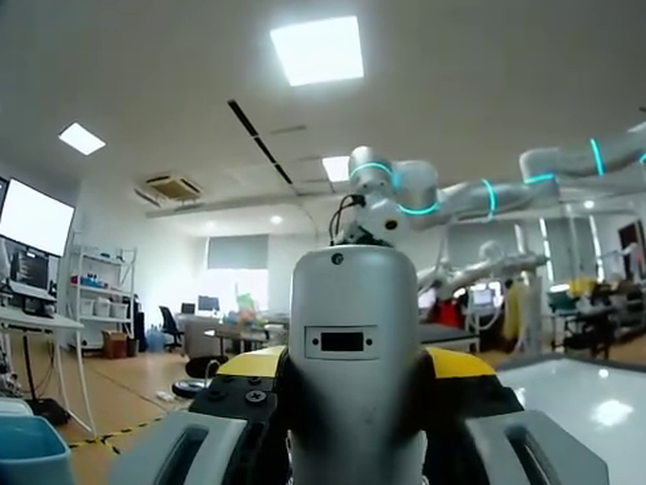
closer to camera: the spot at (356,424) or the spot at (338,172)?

the spot at (356,424)

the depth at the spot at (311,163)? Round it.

around 3.3m

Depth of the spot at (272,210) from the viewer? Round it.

around 4.5m

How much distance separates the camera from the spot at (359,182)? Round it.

around 0.6m

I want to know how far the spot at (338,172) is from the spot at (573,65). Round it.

around 3.0m

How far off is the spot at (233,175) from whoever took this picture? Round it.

around 3.5m

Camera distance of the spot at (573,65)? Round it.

around 1.3m

